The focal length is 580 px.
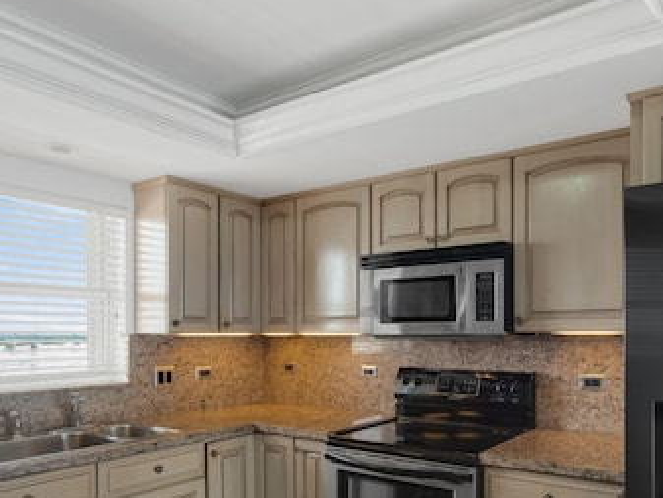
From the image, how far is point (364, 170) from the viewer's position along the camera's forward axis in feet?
9.85

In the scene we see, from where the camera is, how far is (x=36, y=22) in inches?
85.9

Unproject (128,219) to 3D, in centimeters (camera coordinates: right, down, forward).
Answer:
(-107, -13, 337)

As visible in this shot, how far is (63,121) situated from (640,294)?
2.18m

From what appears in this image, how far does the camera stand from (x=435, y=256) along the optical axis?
2.71 m

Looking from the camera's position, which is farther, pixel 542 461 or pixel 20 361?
pixel 20 361

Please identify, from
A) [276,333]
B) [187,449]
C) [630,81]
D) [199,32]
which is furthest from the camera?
[276,333]

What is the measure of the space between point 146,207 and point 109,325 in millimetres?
665

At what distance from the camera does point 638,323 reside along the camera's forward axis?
1.49 metres

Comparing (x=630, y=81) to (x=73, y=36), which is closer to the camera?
(x=630, y=81)

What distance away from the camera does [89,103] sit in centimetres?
232

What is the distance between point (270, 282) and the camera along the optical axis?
358 cm

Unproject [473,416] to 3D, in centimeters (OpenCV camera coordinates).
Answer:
(71, 84, 274)

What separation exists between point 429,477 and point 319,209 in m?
1.70

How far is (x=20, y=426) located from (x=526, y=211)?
2517 mm

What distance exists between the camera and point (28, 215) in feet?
10.1

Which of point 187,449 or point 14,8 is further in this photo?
point 187,449

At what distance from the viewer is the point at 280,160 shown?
113 inches

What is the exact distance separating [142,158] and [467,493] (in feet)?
6.90

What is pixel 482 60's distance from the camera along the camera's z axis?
77.1 inches

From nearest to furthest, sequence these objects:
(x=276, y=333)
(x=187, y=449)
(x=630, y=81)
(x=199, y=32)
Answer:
1. (x=630, y=81)
2. (x=199, y=32)
3. (x=187, y=449)
4. (x=276, y=333)

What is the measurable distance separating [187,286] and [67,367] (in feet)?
2.33

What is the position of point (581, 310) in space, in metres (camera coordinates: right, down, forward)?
(1.06, 0.26, 2.30)
